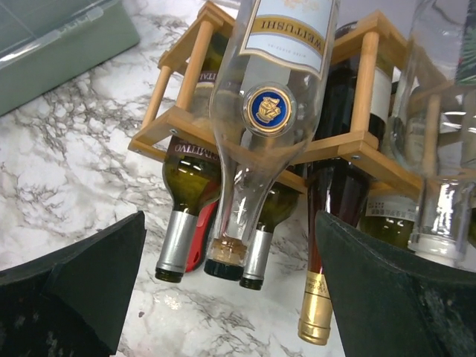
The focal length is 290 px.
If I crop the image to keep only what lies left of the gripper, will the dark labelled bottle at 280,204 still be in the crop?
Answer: No
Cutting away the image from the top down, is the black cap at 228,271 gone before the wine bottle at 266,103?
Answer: No
